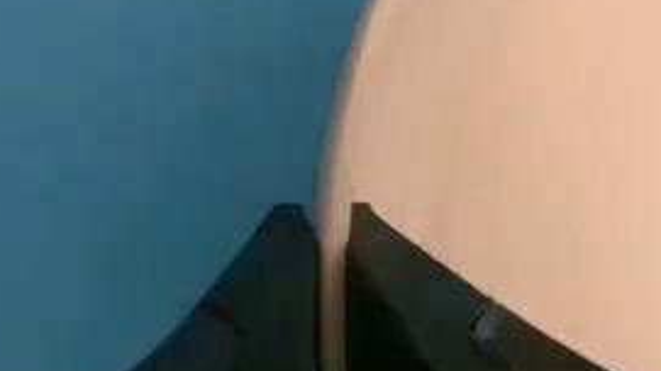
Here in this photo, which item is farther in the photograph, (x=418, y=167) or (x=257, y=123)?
(x=257, y=123)

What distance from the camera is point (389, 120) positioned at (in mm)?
117

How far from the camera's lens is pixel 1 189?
0.156 meters

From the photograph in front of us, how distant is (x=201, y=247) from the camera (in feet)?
0.564

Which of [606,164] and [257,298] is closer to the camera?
[257,298]

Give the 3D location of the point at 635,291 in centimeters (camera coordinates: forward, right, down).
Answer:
(15.0, 5.3, 1.8)

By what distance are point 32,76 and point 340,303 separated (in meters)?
0.098

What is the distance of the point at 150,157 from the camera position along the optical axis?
6.59 inches

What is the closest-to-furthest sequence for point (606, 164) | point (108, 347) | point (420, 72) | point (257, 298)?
1. point (257, 298)
2. point (420, 72)
3. point (606, 164)
4. point (108, 347)

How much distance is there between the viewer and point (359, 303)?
8.5 cm

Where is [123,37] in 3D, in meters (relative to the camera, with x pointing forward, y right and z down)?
(0.165, -0.045, -0.032)

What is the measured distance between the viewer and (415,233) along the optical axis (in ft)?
0.413

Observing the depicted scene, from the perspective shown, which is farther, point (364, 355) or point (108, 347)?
point (108, 347)

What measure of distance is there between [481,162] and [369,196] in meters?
0.025

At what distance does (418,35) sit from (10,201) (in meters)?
0.091

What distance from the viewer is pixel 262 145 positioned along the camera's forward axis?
0.177 metres

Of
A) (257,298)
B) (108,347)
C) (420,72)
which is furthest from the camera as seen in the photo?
(108,347)

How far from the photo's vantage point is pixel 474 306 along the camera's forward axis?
7.8 centimetres

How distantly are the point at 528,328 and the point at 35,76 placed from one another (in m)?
0.120

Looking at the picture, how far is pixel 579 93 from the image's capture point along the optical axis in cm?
13.8

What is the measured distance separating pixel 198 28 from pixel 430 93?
69 mm

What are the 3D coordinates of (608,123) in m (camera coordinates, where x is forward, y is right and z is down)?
(0.142, 0.047, -0.011)
